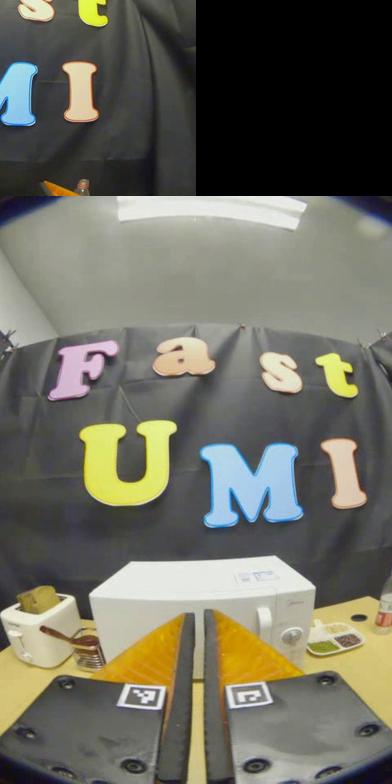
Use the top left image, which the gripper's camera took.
(1) Pixel <8, 99> nearer to the lens than pixel <77, 50>?
(A) Yes
(B) No
Solution: (A) Yes
(2) Can you estimate how far pixel <99, 183> is from pixel <89, 56>?
(A) 0.949 metres
(B) 0.659 metres
Solution: (B) 0.659 metres
(3) Less than 0.7 metres from the camera: is that where pixel <69, 25> is?
(A) Yes
(B) No
Solution: (B) No
(4) What is the depth value of pixel <89, 56>?
(A) 1.619 metres
(B) 0.596 metres
(C) 2.669 metres
(D) 0.982 metres
Solution: (D) 0.982 metres
(5) Distance between pixel <71, 34> and pixel <75, 43> please
(A) 0.057 metres
(B) 0.275 metres
(C) 0.125 metres
Solution: (A) 0.057 metres
(6) Along the viewing direction, how far away is pixel <71, 34>?
(A) 0.215 metres
(B) 0.973 metres
(C) 0.458 metres
(D) 2.068 metres
Solution: (B) 0.973 metres
(7) Pixel <99, 183> is how far from the camera?
(A) 0.888 metres
(B) 0.596 metres
Solution: (A) 0.888 metres
